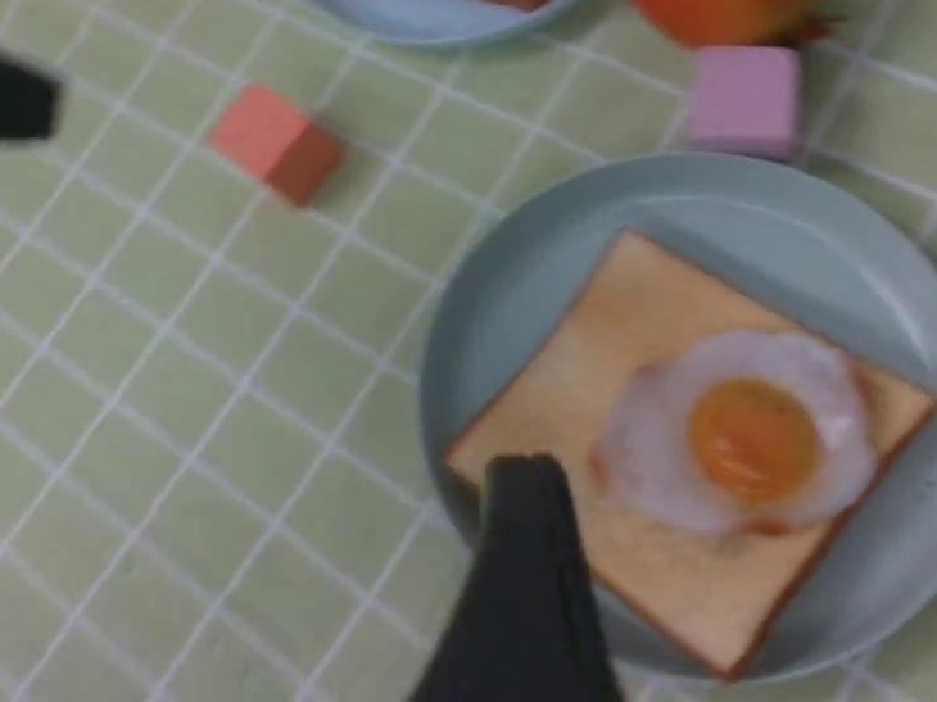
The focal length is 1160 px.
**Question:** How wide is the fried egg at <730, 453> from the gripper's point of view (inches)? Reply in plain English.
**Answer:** 3.3 in, roughly.

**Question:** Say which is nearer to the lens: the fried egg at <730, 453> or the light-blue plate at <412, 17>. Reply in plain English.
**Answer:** The fried egg is closest.

